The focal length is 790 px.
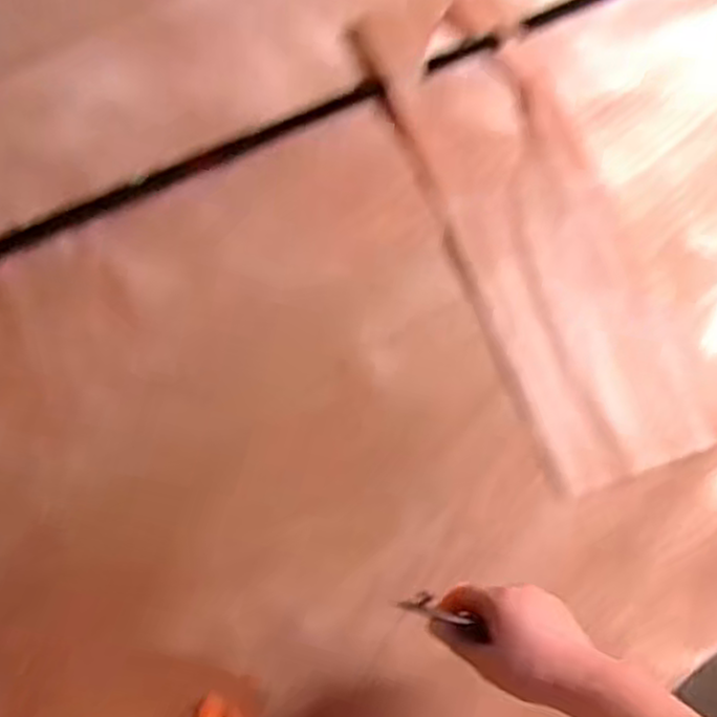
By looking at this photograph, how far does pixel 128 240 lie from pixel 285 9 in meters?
0.272

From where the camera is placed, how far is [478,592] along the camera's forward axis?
511 millimetres

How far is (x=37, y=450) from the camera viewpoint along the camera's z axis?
668mm

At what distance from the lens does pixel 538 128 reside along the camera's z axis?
0.749 metres

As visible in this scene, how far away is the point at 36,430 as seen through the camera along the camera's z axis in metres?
0.675

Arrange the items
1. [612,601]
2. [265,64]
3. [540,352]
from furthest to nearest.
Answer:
[265,64]
[540,352]
[612,601]

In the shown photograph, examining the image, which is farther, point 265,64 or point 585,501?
point 265,64

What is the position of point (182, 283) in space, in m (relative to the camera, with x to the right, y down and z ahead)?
(-0.147, -0.061, 0.686)

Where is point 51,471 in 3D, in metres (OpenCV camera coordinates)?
(-0.250, 0.095, 0.656)

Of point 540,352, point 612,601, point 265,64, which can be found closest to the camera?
point 612,601

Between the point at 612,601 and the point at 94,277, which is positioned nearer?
the point at 612,601

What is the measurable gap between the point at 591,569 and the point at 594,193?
0.342 m

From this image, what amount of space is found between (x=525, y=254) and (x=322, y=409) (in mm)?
234

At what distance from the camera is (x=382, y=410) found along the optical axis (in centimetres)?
66.8

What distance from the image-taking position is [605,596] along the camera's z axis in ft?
2.001

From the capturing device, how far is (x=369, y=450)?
654 mm

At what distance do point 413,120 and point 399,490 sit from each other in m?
0.348

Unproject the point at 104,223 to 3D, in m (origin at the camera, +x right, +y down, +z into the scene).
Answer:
(-0.229, -0.120, 0.744)

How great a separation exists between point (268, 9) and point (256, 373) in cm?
36.7

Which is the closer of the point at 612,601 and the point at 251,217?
the point at 612,601

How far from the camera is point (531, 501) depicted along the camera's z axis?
0.639 meters

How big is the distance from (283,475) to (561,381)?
0.250 meters

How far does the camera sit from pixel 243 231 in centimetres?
70.7
